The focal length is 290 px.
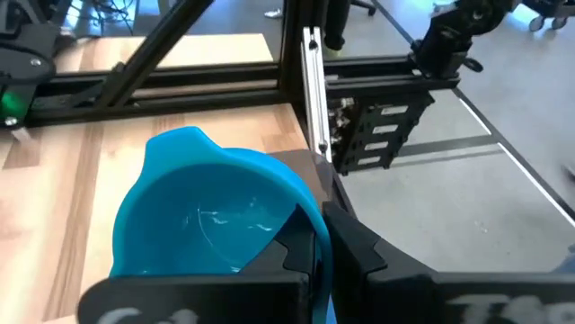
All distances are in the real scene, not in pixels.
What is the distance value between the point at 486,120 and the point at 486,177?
479mm

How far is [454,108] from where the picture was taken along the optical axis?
71.49 inches

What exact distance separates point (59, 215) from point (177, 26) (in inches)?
8.30

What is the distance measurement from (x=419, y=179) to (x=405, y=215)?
0.240 m

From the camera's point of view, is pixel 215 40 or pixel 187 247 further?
pixel 215 40

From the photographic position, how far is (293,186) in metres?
0.083

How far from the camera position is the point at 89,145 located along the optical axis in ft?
1.052

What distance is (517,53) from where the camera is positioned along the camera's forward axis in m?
2.376

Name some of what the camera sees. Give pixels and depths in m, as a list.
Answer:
- light blue measuring cup (207,216): 0.115 m

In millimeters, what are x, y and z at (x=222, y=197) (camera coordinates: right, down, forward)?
(-26, 12, 112)

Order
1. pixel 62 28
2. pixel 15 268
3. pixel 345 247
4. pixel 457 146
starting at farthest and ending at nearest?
pixel 457 146 > pixel 62 28 > pixel 15 268 > pixel 345 247

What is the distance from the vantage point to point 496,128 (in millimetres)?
1714

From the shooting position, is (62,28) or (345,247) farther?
(62,28)

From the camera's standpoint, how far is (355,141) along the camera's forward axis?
1.574 feet

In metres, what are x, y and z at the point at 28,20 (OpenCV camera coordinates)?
(-0.354, -0.196, 0.390)

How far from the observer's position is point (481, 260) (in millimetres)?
1175

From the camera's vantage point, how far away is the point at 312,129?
0.338 meters

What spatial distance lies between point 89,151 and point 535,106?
2.461 meters
